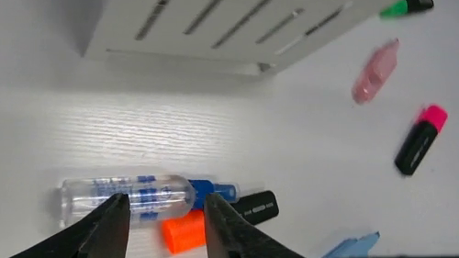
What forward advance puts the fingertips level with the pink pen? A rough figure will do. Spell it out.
Twenty-five centimetres
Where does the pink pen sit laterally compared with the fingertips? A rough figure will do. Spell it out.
Right by twenty-four centimetres
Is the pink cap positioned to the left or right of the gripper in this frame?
Right
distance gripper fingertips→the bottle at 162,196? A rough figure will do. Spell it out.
Ten centimetres
